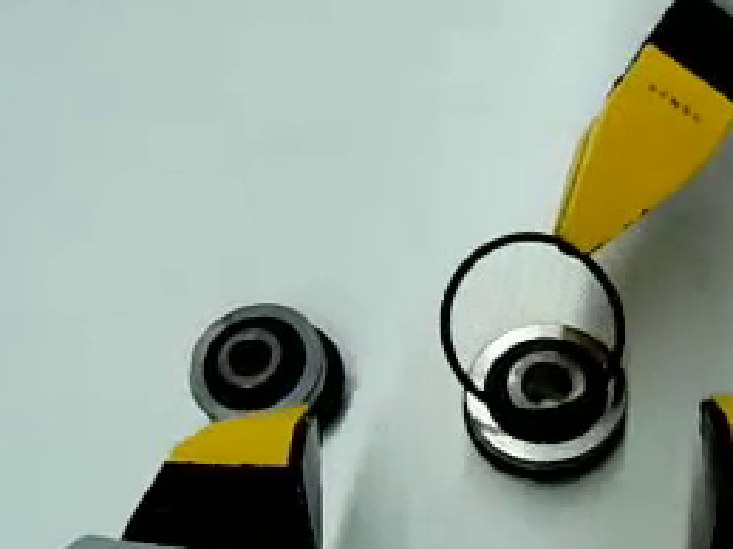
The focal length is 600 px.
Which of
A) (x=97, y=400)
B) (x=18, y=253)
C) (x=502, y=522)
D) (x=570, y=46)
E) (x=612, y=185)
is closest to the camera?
(x=612, y=185)

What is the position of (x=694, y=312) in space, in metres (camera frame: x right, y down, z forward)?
(0.100, 0.016, 0.168)

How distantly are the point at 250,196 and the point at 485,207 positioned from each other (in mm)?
96

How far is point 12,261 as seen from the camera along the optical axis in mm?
244

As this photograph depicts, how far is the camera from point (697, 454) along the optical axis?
0.141m

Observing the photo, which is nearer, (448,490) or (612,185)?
(612,185)

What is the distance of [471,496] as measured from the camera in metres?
0.152

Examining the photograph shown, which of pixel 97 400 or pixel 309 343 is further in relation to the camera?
pixel 97 400

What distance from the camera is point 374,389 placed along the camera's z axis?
17.8cm

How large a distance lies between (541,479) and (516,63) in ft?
0.659

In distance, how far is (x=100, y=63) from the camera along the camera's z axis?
35.4 cm

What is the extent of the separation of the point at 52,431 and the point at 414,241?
0.489 ft

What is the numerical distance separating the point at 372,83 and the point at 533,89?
0.078 meters

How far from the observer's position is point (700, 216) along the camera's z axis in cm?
19.0

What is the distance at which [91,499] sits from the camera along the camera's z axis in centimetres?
16.9

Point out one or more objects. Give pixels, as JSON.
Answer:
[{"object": "thin rubber ring", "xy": [536, 239]}]

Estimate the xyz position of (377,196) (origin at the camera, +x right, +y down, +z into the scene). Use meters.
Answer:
(0.004, -0.030, 0.229)

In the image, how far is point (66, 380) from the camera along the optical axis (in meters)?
0.199
